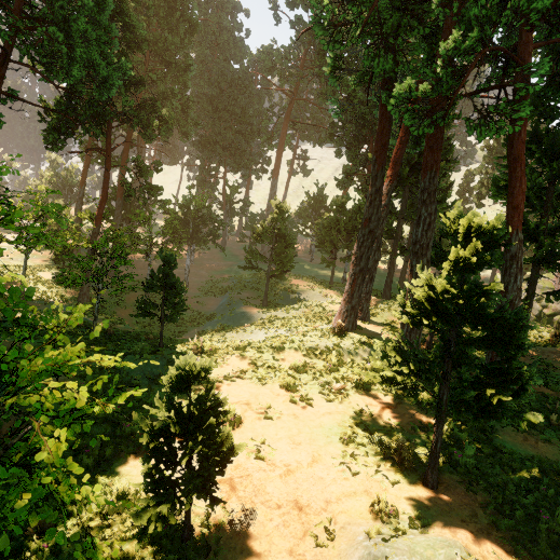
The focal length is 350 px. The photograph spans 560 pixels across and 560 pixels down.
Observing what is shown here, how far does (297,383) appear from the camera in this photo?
1217cm

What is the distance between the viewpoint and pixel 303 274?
41585 mm

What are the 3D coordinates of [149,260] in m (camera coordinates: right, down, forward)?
(-11.09, -1.69, 28.76)

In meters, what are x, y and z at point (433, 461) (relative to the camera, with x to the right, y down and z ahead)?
(3.40, 4.03, 8.00)

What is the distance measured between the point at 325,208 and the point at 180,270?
88.4ft

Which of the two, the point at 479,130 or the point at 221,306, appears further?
the point at 221,306

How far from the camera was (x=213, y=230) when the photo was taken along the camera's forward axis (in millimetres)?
31367

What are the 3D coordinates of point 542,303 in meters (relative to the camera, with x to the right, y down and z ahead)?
(22.05, 1.93, 30.13)

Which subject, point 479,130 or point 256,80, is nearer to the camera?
point 479,130

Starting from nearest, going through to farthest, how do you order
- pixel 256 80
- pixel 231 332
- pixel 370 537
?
1. pixel 370 537
2. pixel 231 332
3. pixel 256 80

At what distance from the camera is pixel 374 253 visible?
61.5 ft

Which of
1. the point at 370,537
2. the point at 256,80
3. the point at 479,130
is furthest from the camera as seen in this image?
the point at 256,80

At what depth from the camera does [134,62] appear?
28.0 m

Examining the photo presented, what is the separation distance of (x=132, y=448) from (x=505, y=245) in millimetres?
9495

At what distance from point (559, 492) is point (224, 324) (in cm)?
1893

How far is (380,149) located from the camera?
14438 millimetres

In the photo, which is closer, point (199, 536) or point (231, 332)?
point (199, 536)

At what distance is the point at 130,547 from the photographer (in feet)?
20.3

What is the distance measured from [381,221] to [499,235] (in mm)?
11817

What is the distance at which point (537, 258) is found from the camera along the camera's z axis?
14993 millimetres

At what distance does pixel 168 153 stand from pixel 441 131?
5684 cm

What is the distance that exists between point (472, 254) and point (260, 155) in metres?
53.9

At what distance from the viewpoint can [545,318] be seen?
2967cm
